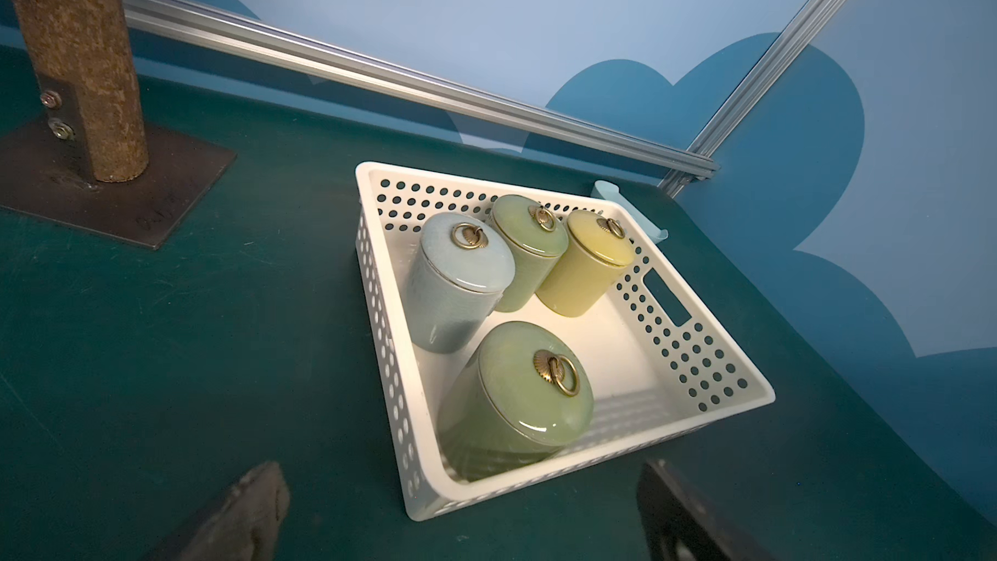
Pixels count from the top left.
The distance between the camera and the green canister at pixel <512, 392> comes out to 20 centimetres.
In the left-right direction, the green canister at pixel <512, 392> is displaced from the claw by 3 centimetres right.
